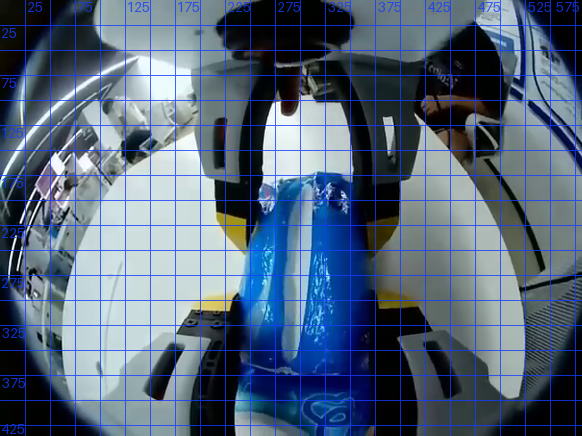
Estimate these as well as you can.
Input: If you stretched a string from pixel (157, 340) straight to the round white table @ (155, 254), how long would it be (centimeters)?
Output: It's about 23.4 centimeters.
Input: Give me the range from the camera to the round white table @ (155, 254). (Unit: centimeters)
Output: It's roughly 21.8 centimeters from the lens.
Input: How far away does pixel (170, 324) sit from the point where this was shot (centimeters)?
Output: 14.8 centimeters, roughly.
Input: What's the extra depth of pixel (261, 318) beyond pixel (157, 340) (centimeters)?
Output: Roughly 3.2 centimeters.
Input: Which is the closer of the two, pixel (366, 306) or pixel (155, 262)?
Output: That's pixel (366, 306).
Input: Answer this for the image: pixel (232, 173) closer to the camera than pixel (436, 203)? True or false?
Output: True
